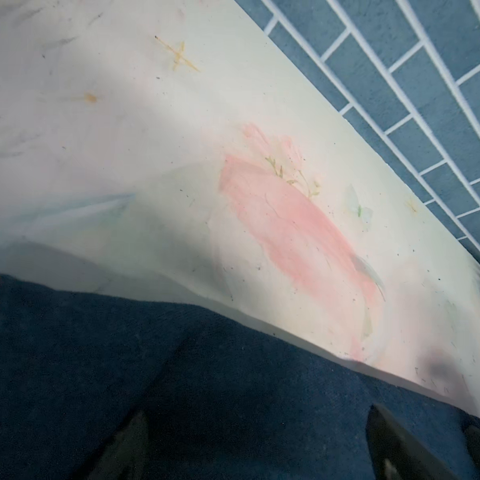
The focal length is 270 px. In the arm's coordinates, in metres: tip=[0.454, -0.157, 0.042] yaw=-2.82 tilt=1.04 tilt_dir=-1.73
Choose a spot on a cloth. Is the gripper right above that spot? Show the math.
Cloth: pixel (252, 409)
Where the gripper would land: (215, 411)
Offset right in the image ≈ 0.020 m
Offset up in the image ≈ 0.001 m
Image right, in the arm's axes = (cos(yaw), sin(yaw)) = (cos(-2.82), sin(-2.82)) = (-0.949, -0.316)
Image up, in the arm's axes = (-sin(yaw), cos(yaw)) = (0.316, -0.949)
Move = offset right × image right + offset up × image up = 0.020 × (-0.949, -0.316) + 0.001 × (0.316, -0.949) = (-0.019, -0.007) m
New position = tip + move = (0.454, -0.157) + (-0.019, -0.007) = (0.435, -0.164) m
Length of the move = √((-0.019)² + (-0.007)²) = 0.02025 m
Lined up (within 0.02 m)? 0.02025 ≥ 0.02, so no
